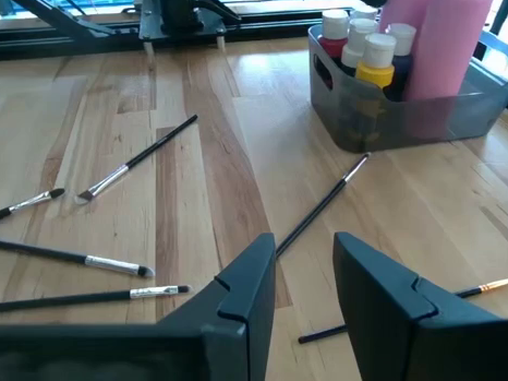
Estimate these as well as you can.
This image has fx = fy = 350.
Operator: Please state the horizontal and vertical adjustment that aligns the gripper's axis with the white cap at [401, 31].
Robot: right by 0.102m, then up by 0.074m
Operator: From the tips of the fingers, how far forward along the approach axis is the white cap at [401, 31]?
Robot: 0.251m
